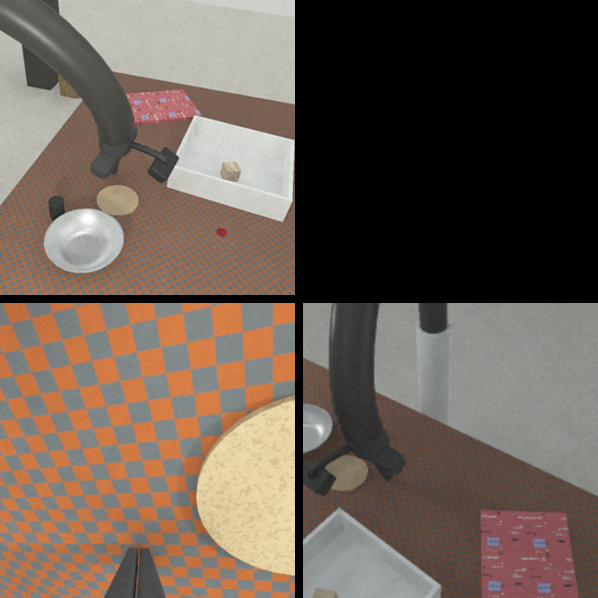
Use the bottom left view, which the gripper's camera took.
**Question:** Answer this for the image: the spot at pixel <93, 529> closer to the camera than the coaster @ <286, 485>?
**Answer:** no

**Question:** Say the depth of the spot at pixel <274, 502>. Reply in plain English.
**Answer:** The z-distance from the camera to the spot at pixel <274, 502> is 10 cm.

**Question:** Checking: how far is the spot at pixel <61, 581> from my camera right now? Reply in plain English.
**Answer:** The spot at pixel <61, 581> sits 17 cm from the camera.

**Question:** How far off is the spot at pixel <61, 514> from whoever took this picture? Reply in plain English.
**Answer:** The range from the camera to the spot at pixel <61, 514> is 14 cm.

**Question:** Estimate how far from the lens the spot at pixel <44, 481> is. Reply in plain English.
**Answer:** The spot at pixel <44, 481> sits 13 cm from the camera.

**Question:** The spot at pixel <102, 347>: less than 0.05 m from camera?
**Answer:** no

